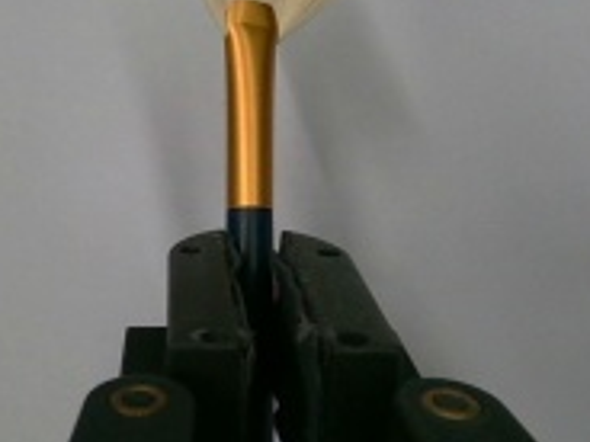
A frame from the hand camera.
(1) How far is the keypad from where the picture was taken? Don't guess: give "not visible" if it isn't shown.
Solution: not visible
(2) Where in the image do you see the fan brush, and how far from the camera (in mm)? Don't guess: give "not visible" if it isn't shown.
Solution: (248, 94), 91 millimetres
